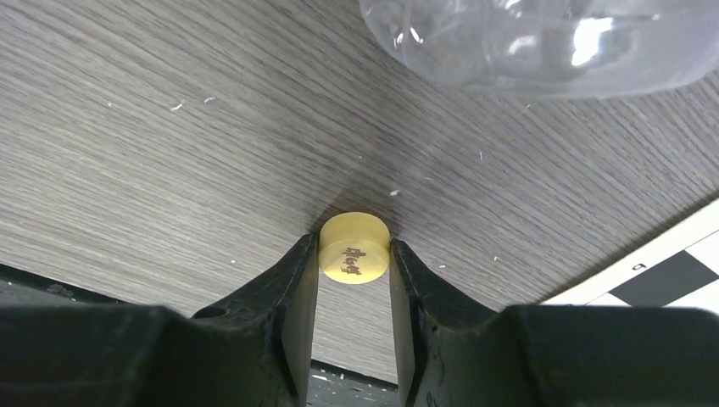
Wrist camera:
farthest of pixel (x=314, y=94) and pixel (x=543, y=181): Pixel (x=543, y=181).
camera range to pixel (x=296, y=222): 14.6 cm.
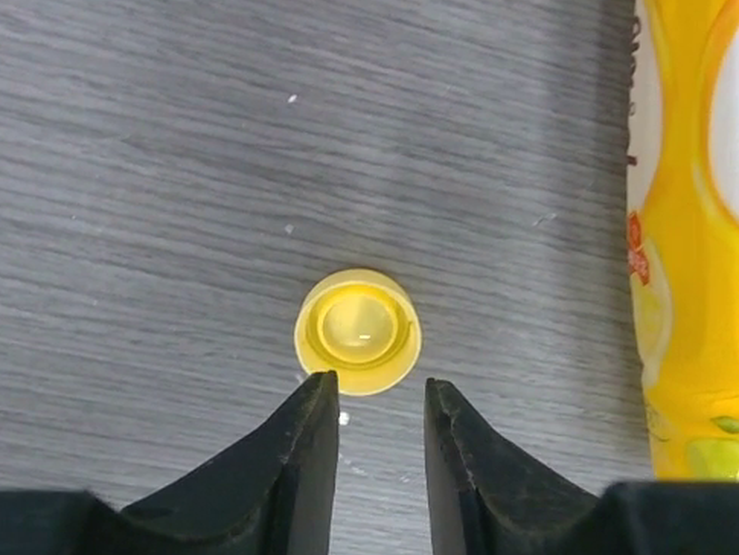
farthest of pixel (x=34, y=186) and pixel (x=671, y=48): Pixel (x=34, y=186).
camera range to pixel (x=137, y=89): 15.0 cm.
